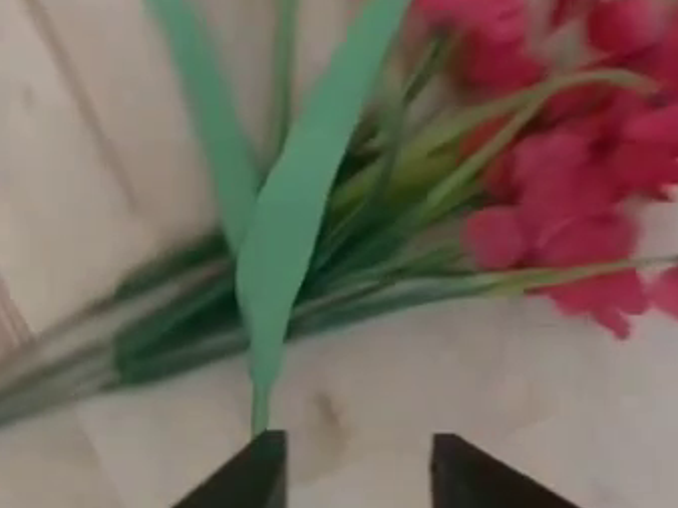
In this wrist-cam shot, is the green leaf at pixel <273, 260> on the left or the right side of the fingers?
left
Given the wrist camera frame, should the end effector be moved up or down to point directly at the green leaf at pixel <273, 260>?
up
How far in the gripper's pointing direction does the green leaf at pixel <273, 260> lie beyond the fingertips?
71 mm
